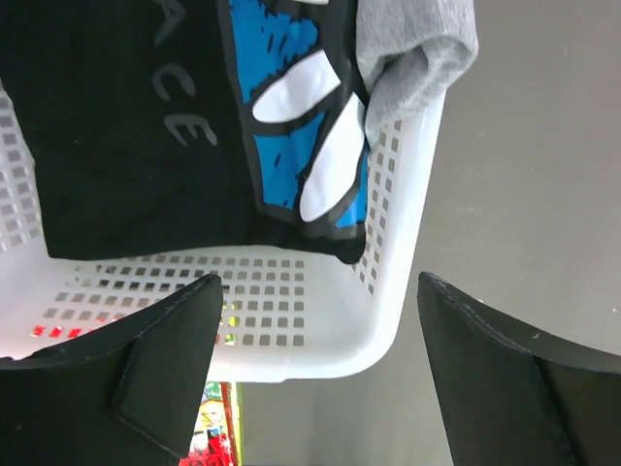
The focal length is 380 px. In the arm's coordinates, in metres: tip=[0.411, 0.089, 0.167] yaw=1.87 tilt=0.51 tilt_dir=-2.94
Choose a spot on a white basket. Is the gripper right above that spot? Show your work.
White basket: at (408, 194)
Where the gripper would land: (313, 230)
Offset right in the image ≈ 0.045 m
Offset up in the image ≈ 0.024 m
Image right, in the arm's axes = (cos(yaw), sin(yaw)) = (cos(1.87), sin(1.87)) = (-0.295, 0.956)
Image up, in the arm's axes = (-sin(yaw), cos(yaw)) = (-0.956, -0.295)
Move = offset right × image right + offset up × image up = 0.045 × (-0.295, 0.956) + 0.024 × (-0.956, -0.295) = (-0.036, 0.036) m
Goal = tip + move = (0.411, 0.089) + (-0.036, 0.036) = (0.375, 0.125) m
Distance to move = √((-0.036)² + 0.036²) = 0.051 m
Lined up (within 0.02 m)? 0.051 ≥ 0.02, so no
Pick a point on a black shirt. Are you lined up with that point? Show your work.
Black shirt: at (116, 165)
Where the gripper would land: (313, 230)
Offset right in the image ≈ -0.119 m
Offset up in the image ≈ 0.031 m
Image right, in the arm's axes = (cos(yaw), sin(yaw)) = (cos(1.87), sin(1.87)) = (-0.295, 0.956)
Image up, in the arm's axes = (-sin(yaw), cos(yaw)) = (-0.956, -0.295)
Move = offset right × image right + offset up × image up = -0.119 × (-0.295, 0.956) + 0.031 × (-0.956, -0.295) = (0.005, -0.123) m
Goal = tip + move = (0.411, 0.089) + (0.005, -0.123) = (0.416, -0.034) m
Distance to move = √(0.005² + (-0.123)²) = 0.123 m
Lined up (within 0.02 m)? 0.123 ≥ 0.02, so no
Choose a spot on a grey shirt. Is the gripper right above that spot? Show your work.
Grey shirt: at (417, 49)
Where the gripper would land: (313, 230)
Offset right in the image ≈ 0.041 m
Offset up in the image ≈ 0.086 m
Image right, in the arm's axes = (cos(yaw), sin(yaw)) = (cos(1.87), sin(1.87)) = (-0.295, 0.956)
Image up, in the arm's axes = (-sin(yaw), cos(yaw)) = (-0.956, -0.295)
Move = offset right × image right + offset up × image up = 0.041 × (-0.295, 0.956) + 0.086 × (-0.956, -0.295) = (-0.094, 0.014) m
Goal = tip + move = (0.411, 0.089) + (-0.094, 0.014) = (0.317, 0.103) m
Distance to move = √((-0.094)² + 0.014²) = 0.095 m
Lined up (within 0.02 m)? 0.095 ≥ 0.02, so no
